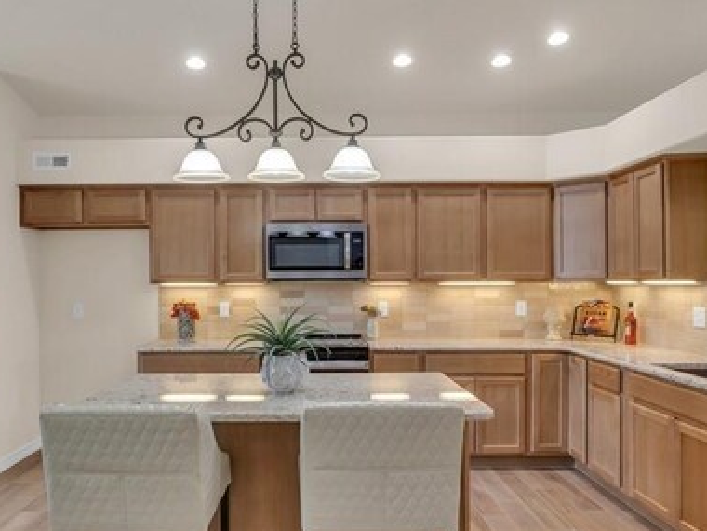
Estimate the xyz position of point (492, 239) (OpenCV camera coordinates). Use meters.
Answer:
(1.08, -0.20, 4.86)

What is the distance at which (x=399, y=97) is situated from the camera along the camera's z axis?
491cm

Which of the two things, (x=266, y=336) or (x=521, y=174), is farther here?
(x=521, y=174)

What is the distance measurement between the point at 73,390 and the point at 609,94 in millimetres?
4983

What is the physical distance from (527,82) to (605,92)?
67 cm

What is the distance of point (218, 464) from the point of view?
218cm

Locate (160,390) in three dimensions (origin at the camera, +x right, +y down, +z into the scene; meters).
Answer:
(-0.87, 0.56, 2.64)

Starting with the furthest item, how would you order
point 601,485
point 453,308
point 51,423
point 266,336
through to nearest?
point 453,308 > point 601,485 > point 266,336 > point 51,423

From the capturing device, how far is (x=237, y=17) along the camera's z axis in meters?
3.76

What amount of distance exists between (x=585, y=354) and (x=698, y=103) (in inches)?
66.8

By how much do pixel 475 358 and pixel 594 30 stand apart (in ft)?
7.64

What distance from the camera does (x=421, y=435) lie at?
2001 mm

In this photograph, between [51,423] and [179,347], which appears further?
[179,347]

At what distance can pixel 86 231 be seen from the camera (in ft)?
16.2

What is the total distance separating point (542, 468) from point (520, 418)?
1.43 feet

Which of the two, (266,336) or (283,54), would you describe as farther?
(283,54)

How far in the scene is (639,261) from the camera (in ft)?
13.9

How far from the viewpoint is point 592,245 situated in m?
4.67

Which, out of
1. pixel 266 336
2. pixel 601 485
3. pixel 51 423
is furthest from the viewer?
pixel 601 485

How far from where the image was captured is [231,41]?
403 centimetres

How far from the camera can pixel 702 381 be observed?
3013 millimetres

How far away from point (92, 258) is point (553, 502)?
13.0ft

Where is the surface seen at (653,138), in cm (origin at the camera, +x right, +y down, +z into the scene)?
(186, -79, 394)
